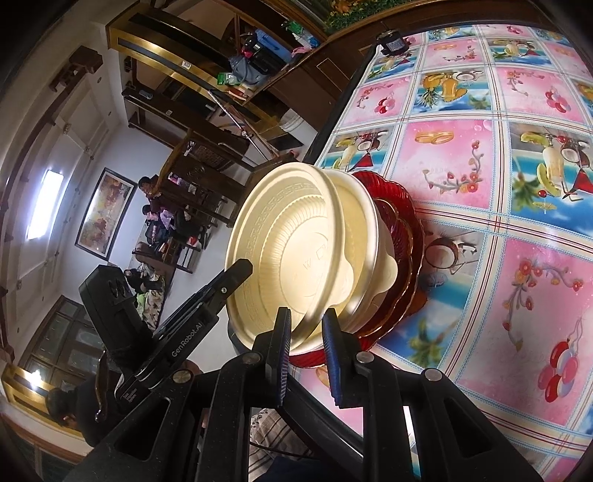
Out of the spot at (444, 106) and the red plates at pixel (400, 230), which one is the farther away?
the spot at (444, 106)
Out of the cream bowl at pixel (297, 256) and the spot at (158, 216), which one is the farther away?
the spot at (158, 216)
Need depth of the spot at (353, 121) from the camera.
34.7 cm
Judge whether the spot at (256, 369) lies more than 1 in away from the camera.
yes
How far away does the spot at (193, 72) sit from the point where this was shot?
139.2 cm
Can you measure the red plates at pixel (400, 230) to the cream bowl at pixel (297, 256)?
9.6 cm
